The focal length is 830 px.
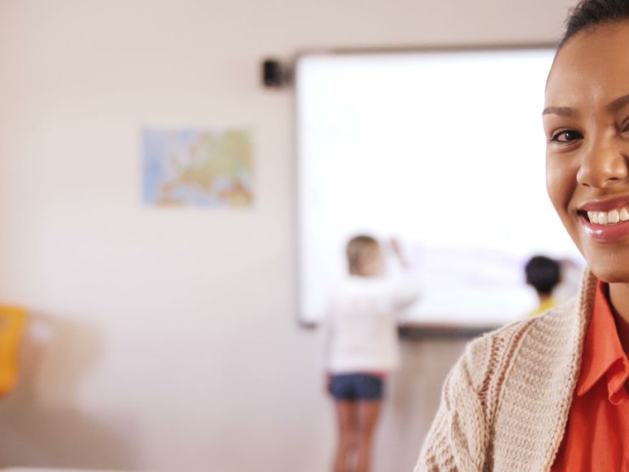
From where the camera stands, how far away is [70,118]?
14.3 feet

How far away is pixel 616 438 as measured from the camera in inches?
33.2

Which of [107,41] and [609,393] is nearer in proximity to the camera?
[609,393]

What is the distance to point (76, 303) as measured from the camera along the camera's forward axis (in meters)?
4.40

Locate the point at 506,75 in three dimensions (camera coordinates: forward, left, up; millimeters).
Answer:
(3873, -909, 758)

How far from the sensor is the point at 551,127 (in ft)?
2.79

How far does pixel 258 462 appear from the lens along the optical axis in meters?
4.22

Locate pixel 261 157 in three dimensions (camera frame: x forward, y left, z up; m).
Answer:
(4.16, 0.27, 0.39)

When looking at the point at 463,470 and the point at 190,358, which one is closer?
the point at 463,470

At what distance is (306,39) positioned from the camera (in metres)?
4.09

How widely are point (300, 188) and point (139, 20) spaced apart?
3.92ft

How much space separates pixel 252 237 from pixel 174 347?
27.7 inches

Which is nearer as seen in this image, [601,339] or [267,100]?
[601,339]

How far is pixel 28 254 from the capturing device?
445cm

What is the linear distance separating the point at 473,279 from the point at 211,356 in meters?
1.39

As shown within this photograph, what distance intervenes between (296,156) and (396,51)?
2.30 feet

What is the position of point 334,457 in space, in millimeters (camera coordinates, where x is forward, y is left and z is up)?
(4072, -100, -1087)

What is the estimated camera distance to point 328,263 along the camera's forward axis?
13.5 ft

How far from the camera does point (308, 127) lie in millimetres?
4080

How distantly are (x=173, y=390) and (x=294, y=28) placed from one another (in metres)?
1.93

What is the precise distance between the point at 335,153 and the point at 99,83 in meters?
1.29
